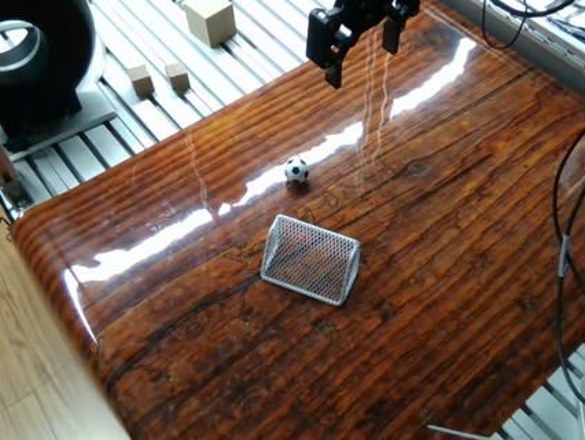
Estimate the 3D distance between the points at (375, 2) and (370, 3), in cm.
0.8
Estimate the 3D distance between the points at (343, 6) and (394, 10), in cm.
7.2
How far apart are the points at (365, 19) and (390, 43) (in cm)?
9.6
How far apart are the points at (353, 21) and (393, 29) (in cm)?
8.6
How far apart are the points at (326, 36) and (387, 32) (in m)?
0.125
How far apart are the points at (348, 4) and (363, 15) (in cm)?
2.3
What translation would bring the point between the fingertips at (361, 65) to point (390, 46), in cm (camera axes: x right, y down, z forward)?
3.5, -2.5, 1.1
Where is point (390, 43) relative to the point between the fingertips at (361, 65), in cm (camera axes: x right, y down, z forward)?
3.4, -2.8, 0.8
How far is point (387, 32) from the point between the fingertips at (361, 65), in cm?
5.0
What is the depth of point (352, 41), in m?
0.673
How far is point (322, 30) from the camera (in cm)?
64.2
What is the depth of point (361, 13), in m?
0.659
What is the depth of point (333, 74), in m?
0.705
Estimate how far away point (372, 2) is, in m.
0.664
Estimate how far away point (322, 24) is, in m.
0.637
